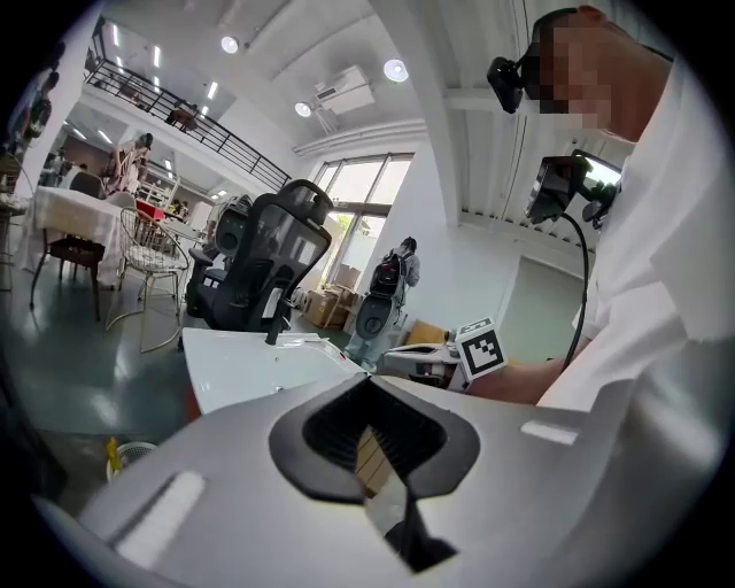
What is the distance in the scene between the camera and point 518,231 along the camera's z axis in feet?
6.81

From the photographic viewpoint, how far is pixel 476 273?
2.37m

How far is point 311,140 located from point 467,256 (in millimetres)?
6142

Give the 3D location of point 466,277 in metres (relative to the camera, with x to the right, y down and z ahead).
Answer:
(1.529, -0.199, 2.427)

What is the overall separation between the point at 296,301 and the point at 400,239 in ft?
7.24

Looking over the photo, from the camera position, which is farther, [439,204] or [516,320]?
[439,204]

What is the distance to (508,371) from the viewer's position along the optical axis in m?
0.21

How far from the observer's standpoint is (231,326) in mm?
646

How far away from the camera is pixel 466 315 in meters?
2.34

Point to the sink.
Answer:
(254,368)

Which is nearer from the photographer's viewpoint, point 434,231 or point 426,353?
point 426,353

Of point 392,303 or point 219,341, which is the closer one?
point 219,341

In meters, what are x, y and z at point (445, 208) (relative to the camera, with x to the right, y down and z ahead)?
(1.162, -1.218, 2.304)

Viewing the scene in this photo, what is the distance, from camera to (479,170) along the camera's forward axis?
1.60 meters

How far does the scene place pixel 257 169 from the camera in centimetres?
408.2

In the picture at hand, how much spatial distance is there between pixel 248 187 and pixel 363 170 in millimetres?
3392

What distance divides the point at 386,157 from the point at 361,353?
474.9cm

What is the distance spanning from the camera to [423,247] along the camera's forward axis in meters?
2.81
